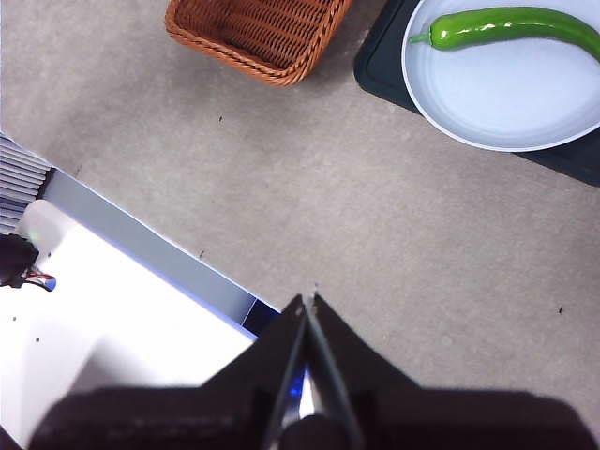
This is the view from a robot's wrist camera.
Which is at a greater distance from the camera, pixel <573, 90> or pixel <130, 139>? pixel <130, 139>
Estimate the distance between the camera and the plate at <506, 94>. about 15.2 in
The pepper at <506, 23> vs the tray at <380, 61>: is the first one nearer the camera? yes
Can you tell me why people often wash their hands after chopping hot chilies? The spicy oils can stay on the skin and sting if they get into the eyes.
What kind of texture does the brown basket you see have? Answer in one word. Woven
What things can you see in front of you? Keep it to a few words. A basket, a plate, a green pepper and a dark tray
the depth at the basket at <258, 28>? about 19.3 in
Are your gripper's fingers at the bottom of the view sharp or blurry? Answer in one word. Blurry
